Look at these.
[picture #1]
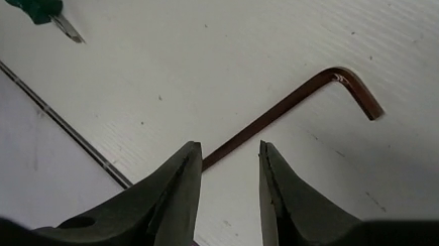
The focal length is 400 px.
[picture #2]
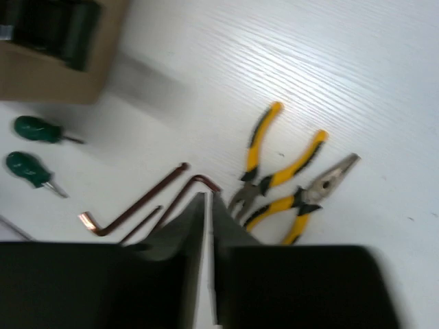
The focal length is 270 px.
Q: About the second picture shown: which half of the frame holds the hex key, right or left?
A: left
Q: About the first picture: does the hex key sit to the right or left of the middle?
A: right
